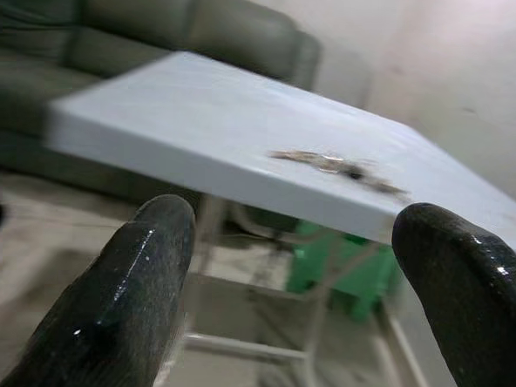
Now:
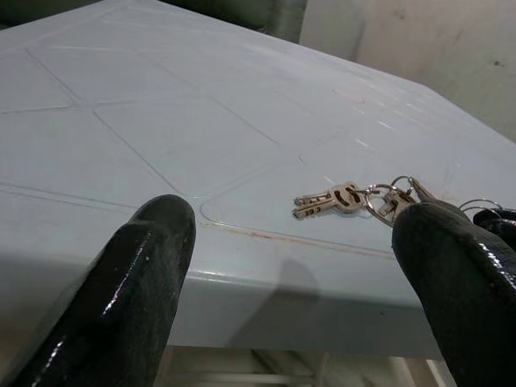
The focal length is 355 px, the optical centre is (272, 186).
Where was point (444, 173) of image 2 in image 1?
[376, 166]
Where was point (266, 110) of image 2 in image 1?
[267, 125]
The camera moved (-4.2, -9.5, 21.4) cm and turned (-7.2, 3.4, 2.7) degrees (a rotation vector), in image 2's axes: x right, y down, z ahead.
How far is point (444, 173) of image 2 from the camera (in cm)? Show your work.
In image 1: (376, 166)
Lens distortion: small
Corrected for the turn = (376, 166) rotated by (7.2, -3.4, -2.7) degrees = (353, 117)
Parallax in x = 353 - 444 = -91 px
Pixels from centre = 353 - 272 = 81 px
Depth = (focal length · move right - pixels from centre · move ahead) / parallax = (355 · (-4.2) - 81 · 21.4) / (-91) = (-1491 - 1733.4) / (-91) = -3224.4 / (-91) = 35.4 cm
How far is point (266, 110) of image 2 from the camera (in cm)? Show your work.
In image 1: (267, 125)
Lens distortion: small
Corrected for the turn = (267, 125) rotated by (7.2, -3.4, -2.7) degrees = (241, 78)
Parallax in y = 78 - 110 = -32 px
Pixels from centre = 78 - 186 = -108 px
Depth = (focal length · move down - pixels from centre · move ahead) / parallax = (355 · (-9.5) - (-108) · 21.4) / (-32) = (-3372.5 - (-2311.2)) / (-32) = -1061.3 / (-32) = 33.2 cm
